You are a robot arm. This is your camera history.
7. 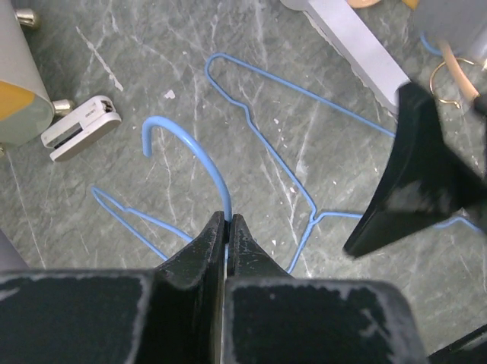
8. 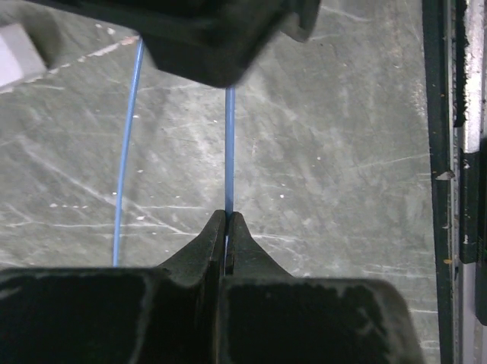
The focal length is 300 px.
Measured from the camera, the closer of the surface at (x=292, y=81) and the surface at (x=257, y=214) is the surface at (x=292, y=81).
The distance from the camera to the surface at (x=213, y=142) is 9.2 in.
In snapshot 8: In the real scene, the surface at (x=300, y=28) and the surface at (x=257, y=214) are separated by 6.5 in, point to point.
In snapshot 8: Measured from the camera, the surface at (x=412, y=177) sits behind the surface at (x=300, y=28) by 4.3 in.
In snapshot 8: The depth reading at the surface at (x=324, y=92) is 8.3 in.
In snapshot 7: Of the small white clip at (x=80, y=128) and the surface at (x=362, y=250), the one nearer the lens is the surface at (x=362, y=250).
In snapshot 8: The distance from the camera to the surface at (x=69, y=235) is 11.5 in.
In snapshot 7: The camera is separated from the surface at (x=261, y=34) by 13.5 in.
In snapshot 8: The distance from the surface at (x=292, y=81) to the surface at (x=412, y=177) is 4.9 in.
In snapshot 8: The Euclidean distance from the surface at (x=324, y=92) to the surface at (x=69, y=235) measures 10.6 in.
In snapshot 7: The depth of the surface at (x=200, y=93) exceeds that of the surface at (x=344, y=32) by 2.1 in.
